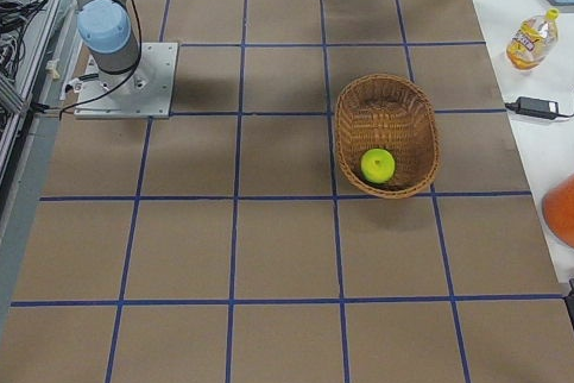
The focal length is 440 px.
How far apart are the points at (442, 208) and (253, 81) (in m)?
0.596
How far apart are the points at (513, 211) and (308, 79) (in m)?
0.615
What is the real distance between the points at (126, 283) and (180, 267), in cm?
11.9
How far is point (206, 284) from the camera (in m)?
0.961
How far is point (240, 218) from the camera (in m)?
1.035
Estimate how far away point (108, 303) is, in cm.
94.5
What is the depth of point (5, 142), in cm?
190.6
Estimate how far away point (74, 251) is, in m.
1.000
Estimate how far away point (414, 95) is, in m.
1.141
